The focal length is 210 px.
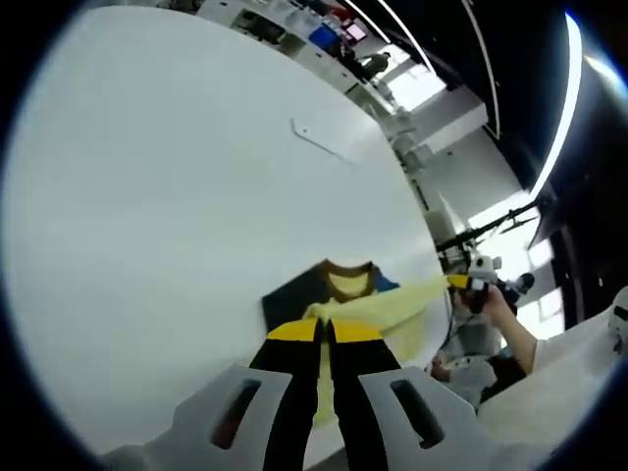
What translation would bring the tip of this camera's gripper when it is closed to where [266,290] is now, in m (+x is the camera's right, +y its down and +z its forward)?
(-0.060, 0.016, 0.096)

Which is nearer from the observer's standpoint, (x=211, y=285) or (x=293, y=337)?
(x=293, y=337)

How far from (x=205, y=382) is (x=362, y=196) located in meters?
0.476

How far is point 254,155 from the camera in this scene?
0.294 m

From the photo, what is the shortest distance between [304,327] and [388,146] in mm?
1101

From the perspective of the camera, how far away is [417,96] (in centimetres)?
456.7

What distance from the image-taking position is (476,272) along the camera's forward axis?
0.404m

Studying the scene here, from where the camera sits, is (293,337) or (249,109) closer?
(293,337)

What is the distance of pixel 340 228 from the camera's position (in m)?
0.374

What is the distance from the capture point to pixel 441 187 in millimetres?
4291

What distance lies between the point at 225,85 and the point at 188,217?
30.7 centimetres

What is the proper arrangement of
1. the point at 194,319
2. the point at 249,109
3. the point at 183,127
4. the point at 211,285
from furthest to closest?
the point at 249,109 > the point at 183,127 > the point at 211,285 > the point at 194,319

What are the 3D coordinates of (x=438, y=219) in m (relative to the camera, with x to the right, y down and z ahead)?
(1.337, -0.144, 2.144)

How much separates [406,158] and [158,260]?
3.800 m

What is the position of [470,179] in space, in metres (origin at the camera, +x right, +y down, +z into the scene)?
(3.394, -1.207, 3.782)

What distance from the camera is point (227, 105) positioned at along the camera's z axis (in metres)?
0.292

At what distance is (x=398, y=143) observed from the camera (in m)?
3.133

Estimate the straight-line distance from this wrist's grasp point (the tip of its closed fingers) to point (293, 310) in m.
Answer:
0.115

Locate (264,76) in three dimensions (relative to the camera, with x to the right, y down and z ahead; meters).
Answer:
(-0.158, -0.424, 0.435)

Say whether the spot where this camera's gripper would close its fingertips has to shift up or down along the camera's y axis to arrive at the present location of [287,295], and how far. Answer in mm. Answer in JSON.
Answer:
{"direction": "down", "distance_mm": 24}

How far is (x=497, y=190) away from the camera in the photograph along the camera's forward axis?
10.940ft

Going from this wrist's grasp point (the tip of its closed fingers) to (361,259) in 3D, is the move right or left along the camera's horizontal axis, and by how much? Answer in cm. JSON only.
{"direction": "right", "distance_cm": 7.5}

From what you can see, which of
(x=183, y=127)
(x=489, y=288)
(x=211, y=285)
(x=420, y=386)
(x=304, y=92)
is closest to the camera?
(x=420, y=386)

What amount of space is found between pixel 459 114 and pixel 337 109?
399.7 centimetres

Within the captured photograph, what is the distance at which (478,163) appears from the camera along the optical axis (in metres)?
3.642

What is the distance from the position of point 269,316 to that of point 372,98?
327.1 cm

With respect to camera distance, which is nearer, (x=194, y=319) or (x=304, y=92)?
(x=194, y=319)
